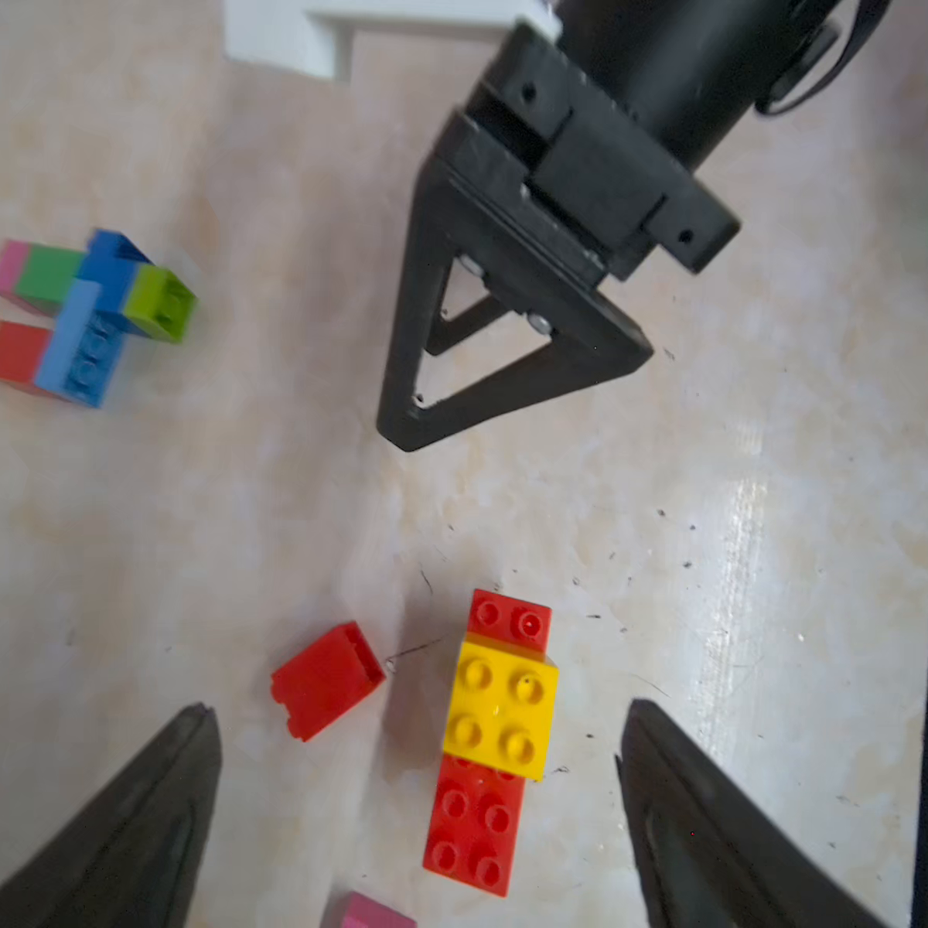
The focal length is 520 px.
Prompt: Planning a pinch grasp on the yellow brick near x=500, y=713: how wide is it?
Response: 3.2cm

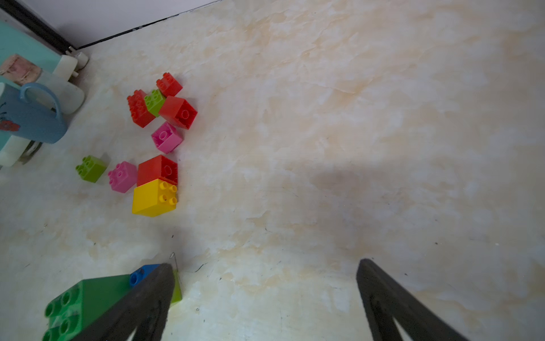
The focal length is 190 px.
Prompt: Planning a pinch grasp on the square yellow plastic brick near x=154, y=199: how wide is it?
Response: 5.2cm

